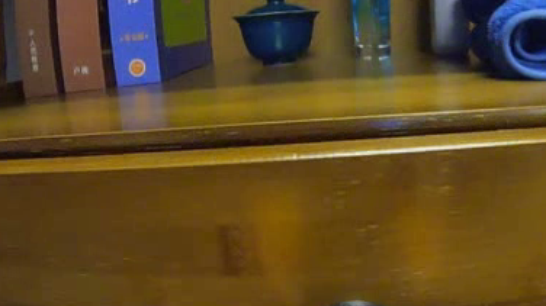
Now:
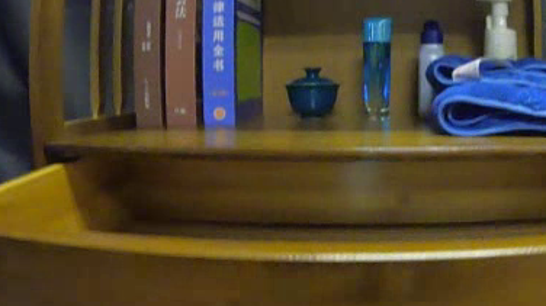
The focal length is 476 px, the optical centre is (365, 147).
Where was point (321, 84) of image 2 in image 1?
[289, 13]
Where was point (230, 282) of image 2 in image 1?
moved
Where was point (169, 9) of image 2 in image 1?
out of view
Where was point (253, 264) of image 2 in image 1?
moved
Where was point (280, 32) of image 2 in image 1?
out of view
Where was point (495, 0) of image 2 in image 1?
out of view
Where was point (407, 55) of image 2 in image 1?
out of view
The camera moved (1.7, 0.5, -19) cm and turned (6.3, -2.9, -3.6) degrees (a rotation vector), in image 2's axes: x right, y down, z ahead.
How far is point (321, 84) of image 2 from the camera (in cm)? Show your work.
Match in image 1: (289, 13)
Lens distortion: too large to triangulate
Depth by eye ~ 58.1 cm
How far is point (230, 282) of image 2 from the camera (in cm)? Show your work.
Match in image 1: it moved, so can't triangulate
Depth by eye ~ 15.8 cm
